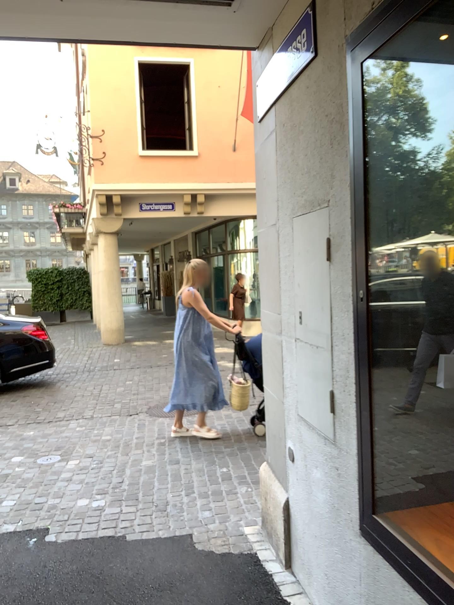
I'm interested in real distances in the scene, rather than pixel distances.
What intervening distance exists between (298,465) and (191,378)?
251cm

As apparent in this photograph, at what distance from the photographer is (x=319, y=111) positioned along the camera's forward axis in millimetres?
1899

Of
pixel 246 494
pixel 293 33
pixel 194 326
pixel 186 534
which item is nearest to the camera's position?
pixel 293 33

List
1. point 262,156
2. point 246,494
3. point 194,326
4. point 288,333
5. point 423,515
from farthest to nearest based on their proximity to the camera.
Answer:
point 194,326 → point 246,494 → point 262,156 → point 288,333 → point 423,515

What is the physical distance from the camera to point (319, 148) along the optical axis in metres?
1.92

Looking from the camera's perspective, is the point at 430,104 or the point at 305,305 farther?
the point at 305,305

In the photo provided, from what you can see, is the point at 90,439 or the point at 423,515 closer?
the point at 423,515

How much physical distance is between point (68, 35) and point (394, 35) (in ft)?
5.00

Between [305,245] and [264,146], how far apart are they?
75 centimetres

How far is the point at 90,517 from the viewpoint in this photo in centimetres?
325

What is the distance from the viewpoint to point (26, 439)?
191 inches

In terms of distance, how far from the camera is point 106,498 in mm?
3523

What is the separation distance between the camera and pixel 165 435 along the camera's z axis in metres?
4.94

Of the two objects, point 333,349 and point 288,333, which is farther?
point 288,333

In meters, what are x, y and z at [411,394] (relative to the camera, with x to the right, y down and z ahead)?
(0.62, 0.32, 1.72)

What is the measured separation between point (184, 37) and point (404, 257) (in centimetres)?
153

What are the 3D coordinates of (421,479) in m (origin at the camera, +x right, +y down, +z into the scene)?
(0.66, 0.61, 1.74)

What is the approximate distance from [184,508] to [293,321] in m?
1.70

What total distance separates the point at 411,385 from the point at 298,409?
702 mm

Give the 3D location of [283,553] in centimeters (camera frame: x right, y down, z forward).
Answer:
(28, 126, 253)

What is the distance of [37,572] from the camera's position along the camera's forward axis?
261 cm

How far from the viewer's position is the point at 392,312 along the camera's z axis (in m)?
1.68

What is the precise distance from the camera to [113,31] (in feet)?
7.58
